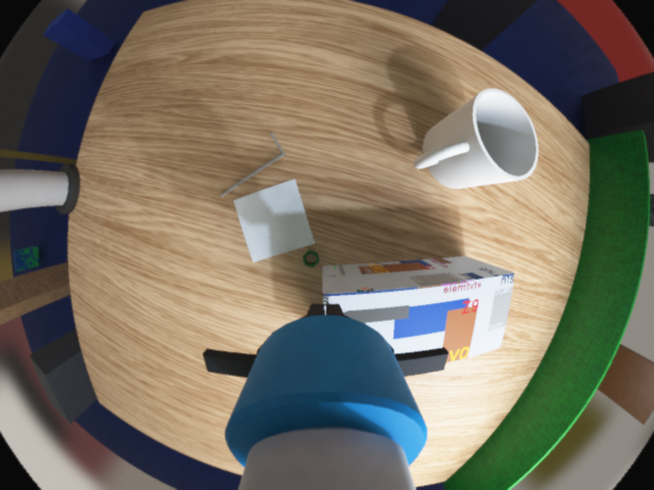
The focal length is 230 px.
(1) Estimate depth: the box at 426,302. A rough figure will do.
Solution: 17 centimeters
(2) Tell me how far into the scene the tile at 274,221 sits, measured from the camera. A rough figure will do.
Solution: 25 centimeters
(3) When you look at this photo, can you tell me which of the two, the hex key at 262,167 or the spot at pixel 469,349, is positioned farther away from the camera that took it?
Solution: the hex key at 262,167
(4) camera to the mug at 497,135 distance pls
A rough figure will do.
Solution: 19 centimeters
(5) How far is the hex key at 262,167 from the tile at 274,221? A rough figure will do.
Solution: 6 centimeters
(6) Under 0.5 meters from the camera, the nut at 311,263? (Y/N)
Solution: Y
